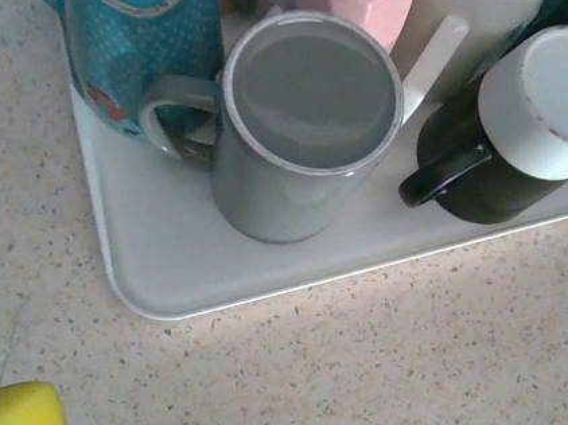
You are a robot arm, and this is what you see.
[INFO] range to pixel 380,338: 12 in
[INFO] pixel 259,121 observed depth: 8 in
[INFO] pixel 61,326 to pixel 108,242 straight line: 2 in
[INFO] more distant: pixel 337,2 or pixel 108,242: Pixel 108,242
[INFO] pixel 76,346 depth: 11 in
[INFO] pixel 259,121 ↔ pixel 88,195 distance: 6 in
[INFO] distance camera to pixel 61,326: 11 in
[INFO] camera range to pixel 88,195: 12 in
